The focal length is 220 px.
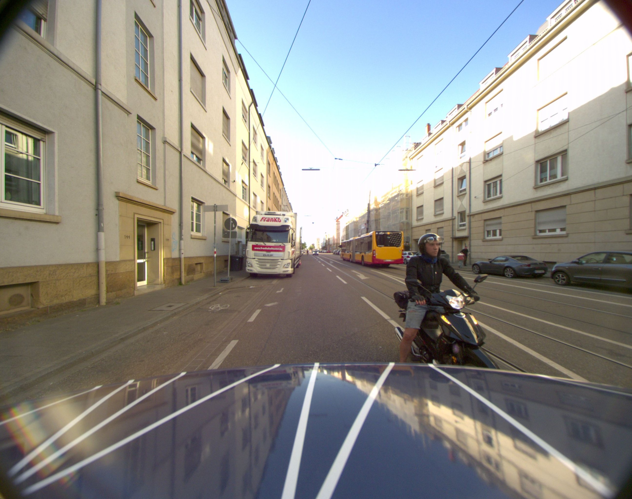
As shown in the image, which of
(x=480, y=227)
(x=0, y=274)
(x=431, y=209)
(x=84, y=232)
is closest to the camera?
(x=0, y=274)

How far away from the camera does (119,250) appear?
6.21 m

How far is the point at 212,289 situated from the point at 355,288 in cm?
593

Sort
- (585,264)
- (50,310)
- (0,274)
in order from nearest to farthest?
(0,274)
(50,310)
(585,264)

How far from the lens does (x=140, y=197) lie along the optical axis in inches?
280

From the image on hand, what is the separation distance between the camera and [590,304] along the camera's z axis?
6648 mm

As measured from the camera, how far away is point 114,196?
607cm

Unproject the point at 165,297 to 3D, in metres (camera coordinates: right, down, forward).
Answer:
(-4.98, 1.50, 7.30)

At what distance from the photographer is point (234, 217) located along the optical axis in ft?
52.6

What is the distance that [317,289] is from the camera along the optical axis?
916cm

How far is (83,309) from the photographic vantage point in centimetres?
519

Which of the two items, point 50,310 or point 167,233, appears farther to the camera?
point 167,233

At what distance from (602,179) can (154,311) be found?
19894 millimetres

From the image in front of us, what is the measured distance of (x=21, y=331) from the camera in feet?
13.3

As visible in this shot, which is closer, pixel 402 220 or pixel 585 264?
pixel 585 264

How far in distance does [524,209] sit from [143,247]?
70.8 feet

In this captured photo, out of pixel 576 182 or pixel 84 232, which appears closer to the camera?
pixel 84 232

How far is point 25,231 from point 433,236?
95.2 feet

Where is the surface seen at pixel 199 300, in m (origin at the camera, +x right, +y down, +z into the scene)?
(-3.76, 1.54, 7.05)

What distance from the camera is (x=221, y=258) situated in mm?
13511

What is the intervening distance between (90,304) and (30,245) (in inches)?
71.3

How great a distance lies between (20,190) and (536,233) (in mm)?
22536

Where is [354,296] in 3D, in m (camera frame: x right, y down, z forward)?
(1.32, 1.56, 7.84)
